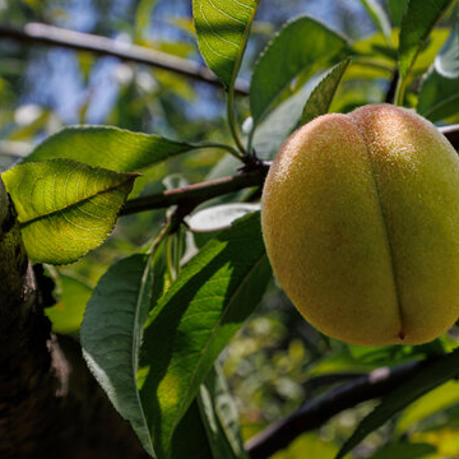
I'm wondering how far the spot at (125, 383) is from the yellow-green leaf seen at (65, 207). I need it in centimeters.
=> It's about 5.3 cm.
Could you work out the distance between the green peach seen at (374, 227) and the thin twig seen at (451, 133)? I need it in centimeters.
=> About 6.5 cm.
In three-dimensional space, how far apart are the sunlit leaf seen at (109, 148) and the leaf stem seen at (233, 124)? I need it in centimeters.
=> 4.2 cm
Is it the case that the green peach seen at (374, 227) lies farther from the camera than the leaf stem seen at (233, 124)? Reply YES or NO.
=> NO
